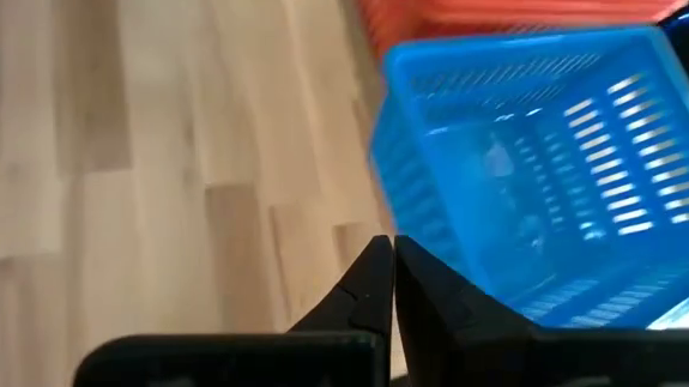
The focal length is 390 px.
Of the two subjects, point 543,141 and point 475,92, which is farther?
point 543,141

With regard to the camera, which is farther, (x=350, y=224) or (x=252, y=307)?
(x=350, y=224)

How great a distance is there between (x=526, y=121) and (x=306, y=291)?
0.275m

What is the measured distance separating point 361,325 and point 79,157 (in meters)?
0.276

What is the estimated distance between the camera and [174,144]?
28.9 cm

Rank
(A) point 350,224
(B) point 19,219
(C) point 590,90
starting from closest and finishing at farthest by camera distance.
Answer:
(B) point 19,219 < (A) point 350,224 < (C) point 590,90

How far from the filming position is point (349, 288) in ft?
0.242

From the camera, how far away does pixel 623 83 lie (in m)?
0.332

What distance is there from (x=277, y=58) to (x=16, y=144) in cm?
19.2

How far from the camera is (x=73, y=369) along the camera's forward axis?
0.769 ft

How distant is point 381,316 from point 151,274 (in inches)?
9.45

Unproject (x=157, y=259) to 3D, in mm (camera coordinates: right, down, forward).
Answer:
(-124, 44, 264)

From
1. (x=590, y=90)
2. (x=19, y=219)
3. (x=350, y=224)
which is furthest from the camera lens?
(x=590, y=90)

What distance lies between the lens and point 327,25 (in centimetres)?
36.4

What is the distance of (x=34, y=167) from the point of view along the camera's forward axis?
0.840 ft

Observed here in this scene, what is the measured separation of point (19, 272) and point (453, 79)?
0.308 metres

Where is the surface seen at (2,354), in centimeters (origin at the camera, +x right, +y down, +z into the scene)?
(-19.1, 9.0, 22.6)

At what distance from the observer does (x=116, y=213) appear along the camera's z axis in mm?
264

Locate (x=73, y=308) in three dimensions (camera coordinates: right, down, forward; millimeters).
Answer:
(-163, 69, 242)

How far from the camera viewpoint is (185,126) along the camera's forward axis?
0.967 feet

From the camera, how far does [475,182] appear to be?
1.163 feet

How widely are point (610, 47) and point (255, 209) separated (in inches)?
12.53

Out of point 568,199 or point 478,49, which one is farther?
point 568,199
